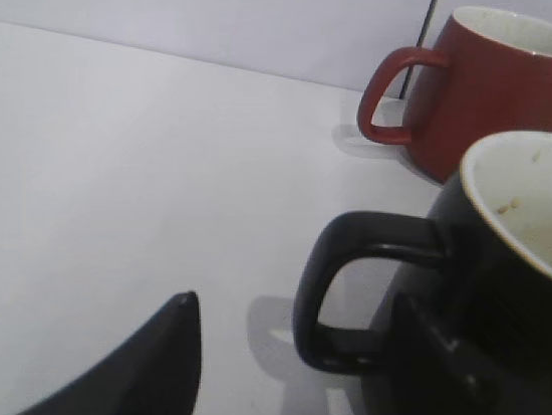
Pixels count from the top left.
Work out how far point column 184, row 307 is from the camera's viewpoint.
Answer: 0.11 m
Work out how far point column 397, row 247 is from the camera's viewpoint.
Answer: 0.12 m
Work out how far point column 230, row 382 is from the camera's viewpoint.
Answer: 0.16 m
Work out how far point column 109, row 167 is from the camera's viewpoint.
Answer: 0.25 m
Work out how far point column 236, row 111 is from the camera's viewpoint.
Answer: 0.31 m
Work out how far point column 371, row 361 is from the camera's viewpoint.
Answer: 0.14 m
